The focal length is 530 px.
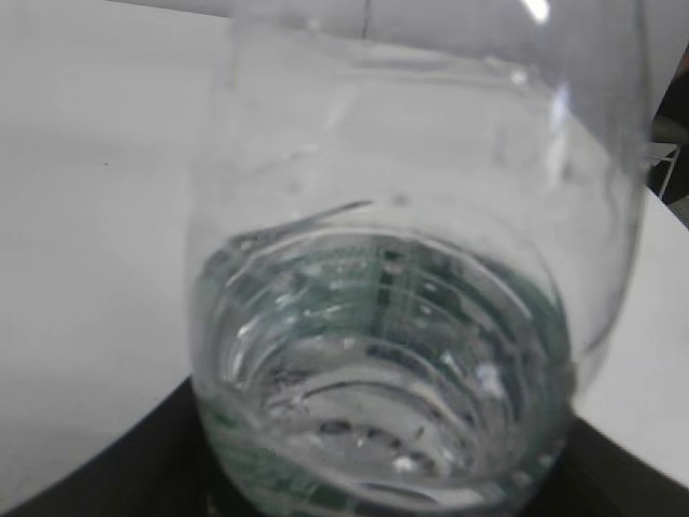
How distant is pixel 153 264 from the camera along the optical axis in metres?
0.221

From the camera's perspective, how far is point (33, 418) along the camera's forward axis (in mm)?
155

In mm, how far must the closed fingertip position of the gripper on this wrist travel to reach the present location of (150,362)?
88

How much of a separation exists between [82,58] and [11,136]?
0.149 meters

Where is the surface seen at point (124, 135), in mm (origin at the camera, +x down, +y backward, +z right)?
(-63, -319, -132)

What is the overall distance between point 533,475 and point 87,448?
0.394 ft

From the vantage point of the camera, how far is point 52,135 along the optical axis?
30.4 centimetres

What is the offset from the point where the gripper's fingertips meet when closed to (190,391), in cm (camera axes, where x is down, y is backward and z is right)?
(-0.7, 2.0, -3.2)

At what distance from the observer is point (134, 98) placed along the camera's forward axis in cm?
36.8

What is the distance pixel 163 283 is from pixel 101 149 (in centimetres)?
12.7

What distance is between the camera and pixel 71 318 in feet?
0.620

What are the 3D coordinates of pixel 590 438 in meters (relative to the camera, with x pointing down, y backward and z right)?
(0.031, -0.085, 0.039)

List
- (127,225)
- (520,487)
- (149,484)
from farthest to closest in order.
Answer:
(127,225) > (520,487) > (149,484)

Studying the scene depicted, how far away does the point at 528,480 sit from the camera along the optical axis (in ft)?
0.302

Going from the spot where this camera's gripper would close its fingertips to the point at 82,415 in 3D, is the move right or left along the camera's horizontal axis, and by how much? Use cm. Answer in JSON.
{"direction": "left", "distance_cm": 8.0}

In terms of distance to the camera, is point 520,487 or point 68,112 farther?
point 68,112

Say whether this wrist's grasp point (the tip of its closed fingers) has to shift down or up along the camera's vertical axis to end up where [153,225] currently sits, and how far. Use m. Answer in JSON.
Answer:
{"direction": "up", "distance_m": 0.042}

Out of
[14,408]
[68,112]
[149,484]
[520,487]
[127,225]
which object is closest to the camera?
[149,484]

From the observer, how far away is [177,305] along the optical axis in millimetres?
202

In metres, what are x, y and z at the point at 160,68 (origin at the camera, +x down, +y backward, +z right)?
(-0.138, -0.428, -0.147)

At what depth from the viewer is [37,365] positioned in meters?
0.170

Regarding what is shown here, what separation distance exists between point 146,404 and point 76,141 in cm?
19.6

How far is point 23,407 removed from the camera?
0.157m

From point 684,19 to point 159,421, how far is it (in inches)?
29.00

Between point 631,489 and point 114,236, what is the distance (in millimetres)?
215

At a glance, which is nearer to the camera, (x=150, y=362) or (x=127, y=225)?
(x=150, y=362)

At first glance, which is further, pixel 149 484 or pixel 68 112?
pixel 68 112
